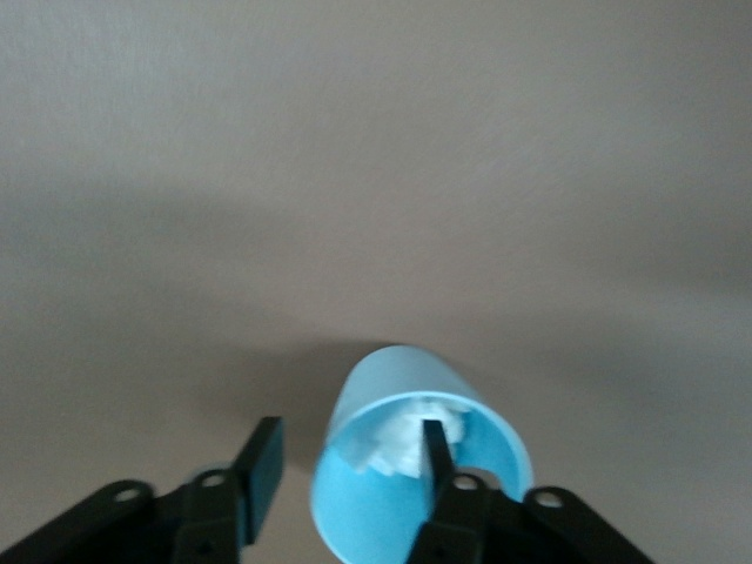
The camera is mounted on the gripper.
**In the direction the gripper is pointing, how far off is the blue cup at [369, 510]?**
0.5 inches

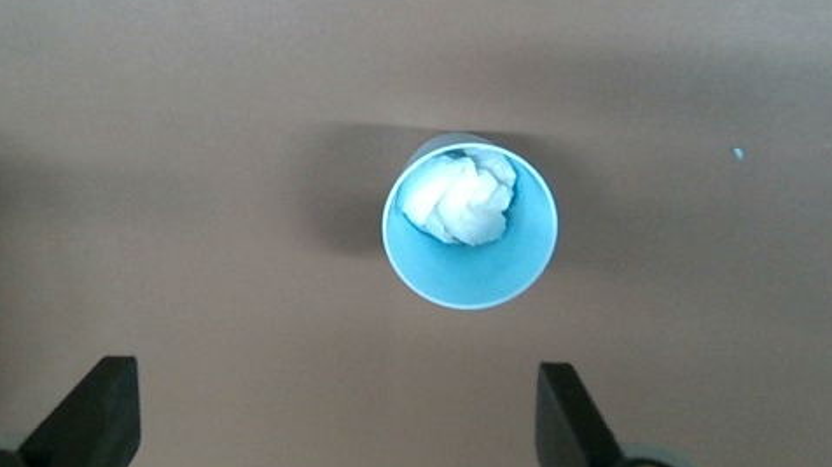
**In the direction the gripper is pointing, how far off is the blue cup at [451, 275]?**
6.6 inches

